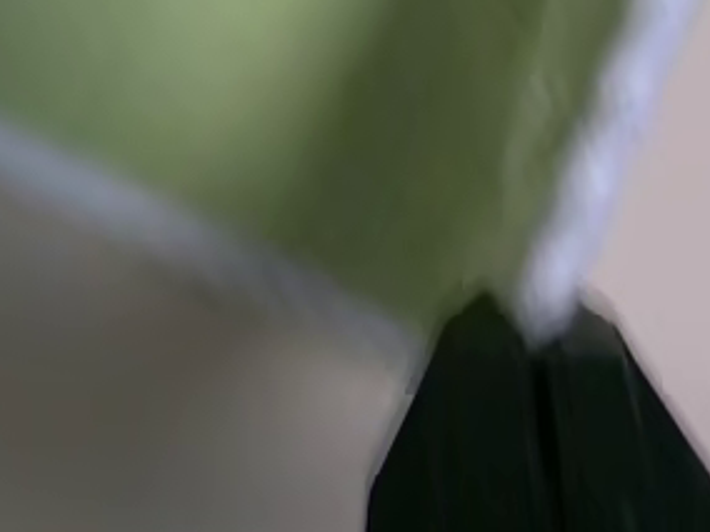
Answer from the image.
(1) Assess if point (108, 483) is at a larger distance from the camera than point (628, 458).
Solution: Yep
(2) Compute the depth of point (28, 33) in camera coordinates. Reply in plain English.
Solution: Looks like 15.0 cm.
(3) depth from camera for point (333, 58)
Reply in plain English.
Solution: The depth is 15.8 cm.
